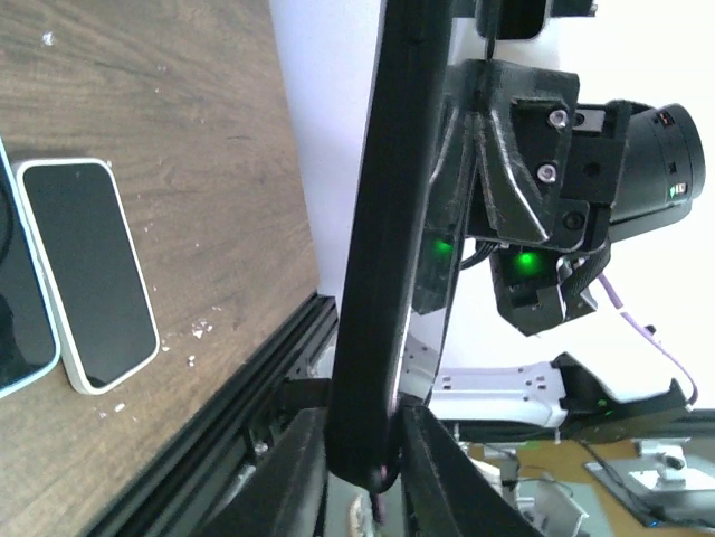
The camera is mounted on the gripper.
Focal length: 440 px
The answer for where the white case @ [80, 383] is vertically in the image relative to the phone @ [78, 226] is down.
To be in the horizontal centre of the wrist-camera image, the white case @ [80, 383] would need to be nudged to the right.
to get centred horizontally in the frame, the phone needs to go right.
